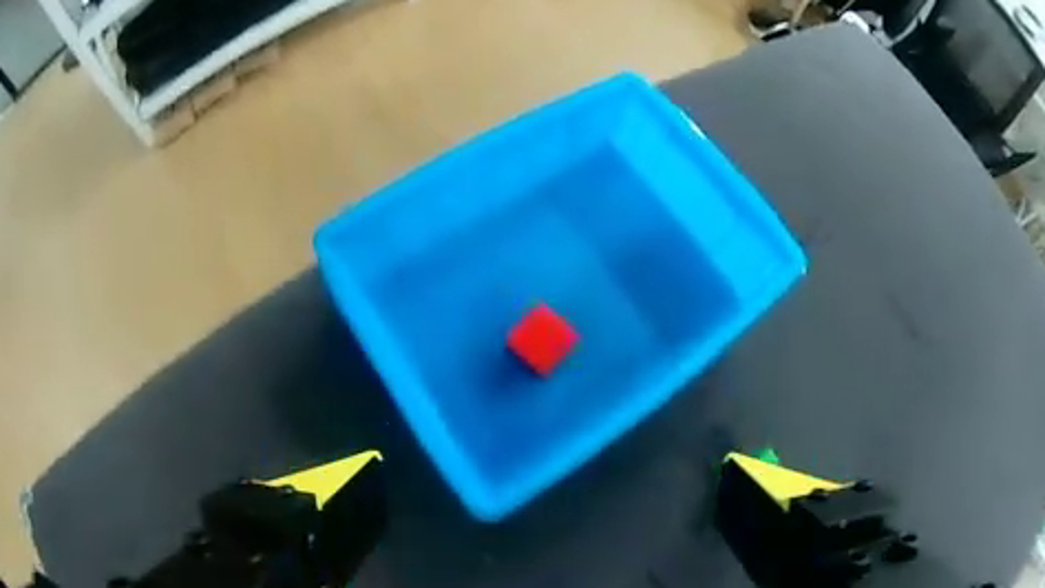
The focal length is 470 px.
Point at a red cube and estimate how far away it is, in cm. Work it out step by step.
Location: (542, 337)
Opposite edges: (522, 361), (560, 318)
Apparent size = √((560 − 522)² + (361 − 318)²) = 57 px
True size ≈ 3.1 cm
Distance from the camera = focal length × true size ÷ apparent size = 470 × 3.1 ÷ 57 = 25.6 cm
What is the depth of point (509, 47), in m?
1.32
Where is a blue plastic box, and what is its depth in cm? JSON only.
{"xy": [597, 208], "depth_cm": 31.6}
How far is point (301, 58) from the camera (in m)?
1.25
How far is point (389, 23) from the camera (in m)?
1.33
